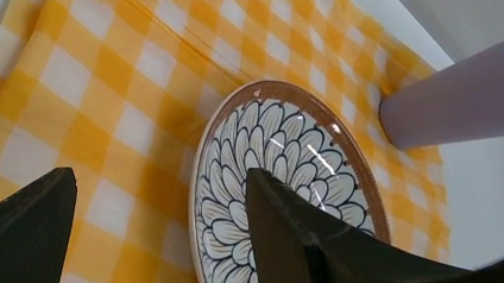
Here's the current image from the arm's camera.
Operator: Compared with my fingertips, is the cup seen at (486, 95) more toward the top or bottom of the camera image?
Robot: Top
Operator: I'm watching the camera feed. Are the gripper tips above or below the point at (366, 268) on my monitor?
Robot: Above
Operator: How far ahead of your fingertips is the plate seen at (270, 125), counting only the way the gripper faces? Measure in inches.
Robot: 5.2 in
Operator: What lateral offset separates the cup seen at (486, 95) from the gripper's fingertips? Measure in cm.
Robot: 27.2 cm to the right
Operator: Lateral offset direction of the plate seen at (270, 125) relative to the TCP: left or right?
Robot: Right
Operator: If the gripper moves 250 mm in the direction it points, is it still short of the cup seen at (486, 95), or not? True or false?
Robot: False
